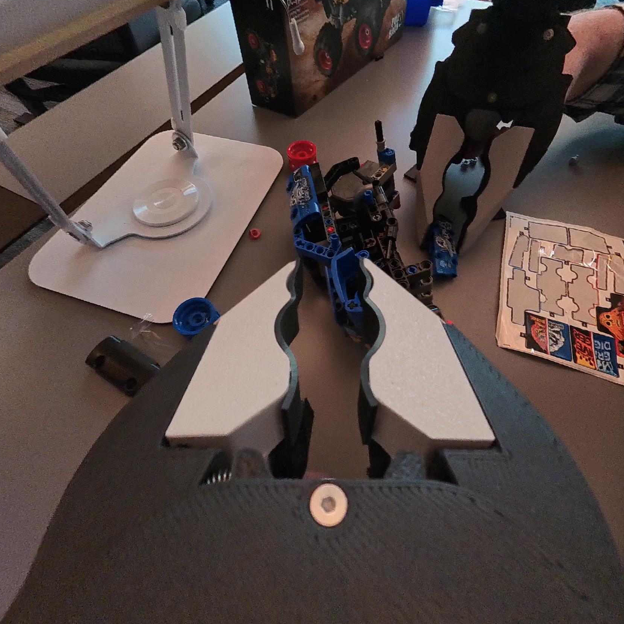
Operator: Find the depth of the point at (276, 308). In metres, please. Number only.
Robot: 0.101
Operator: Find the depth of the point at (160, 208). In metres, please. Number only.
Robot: 0.292
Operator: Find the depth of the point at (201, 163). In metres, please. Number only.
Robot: 0.331
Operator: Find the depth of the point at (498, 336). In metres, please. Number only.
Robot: 0.223
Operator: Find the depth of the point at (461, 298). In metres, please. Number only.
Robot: 0.240
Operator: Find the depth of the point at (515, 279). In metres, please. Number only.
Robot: 0.242
